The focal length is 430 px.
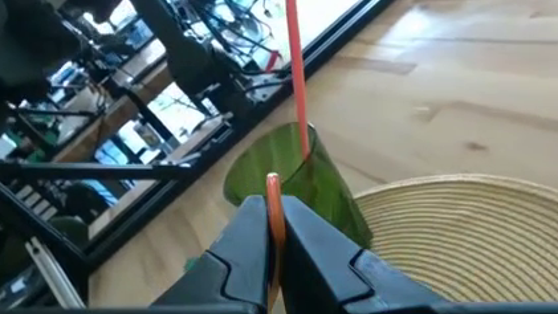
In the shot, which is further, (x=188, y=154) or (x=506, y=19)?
(x=188, y=154)

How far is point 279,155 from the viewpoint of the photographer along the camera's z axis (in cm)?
36.8

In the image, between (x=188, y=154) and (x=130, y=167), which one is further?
(x=188, y=154)

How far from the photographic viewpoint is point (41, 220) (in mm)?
614

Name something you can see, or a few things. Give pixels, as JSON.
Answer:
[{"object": "red straw", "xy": [296, 62]}]

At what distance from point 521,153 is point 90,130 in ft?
4.836

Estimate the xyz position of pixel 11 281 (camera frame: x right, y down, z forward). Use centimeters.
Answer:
(-126.1, 58.8, 192.6)

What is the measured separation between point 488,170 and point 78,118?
1.677m

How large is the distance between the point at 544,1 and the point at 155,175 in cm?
54.6

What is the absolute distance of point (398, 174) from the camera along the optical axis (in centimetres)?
42.5

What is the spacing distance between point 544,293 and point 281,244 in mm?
246

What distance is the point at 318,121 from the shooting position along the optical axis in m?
0.590

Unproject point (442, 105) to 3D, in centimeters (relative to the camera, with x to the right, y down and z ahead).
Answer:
(16.7, -5.4, 46.3)

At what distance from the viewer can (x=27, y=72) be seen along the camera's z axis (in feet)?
0.787

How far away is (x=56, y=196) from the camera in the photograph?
5.500 ft

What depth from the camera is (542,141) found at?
356 mm

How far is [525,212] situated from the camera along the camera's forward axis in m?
0.316

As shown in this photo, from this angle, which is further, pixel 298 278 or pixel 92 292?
pixel 92 292
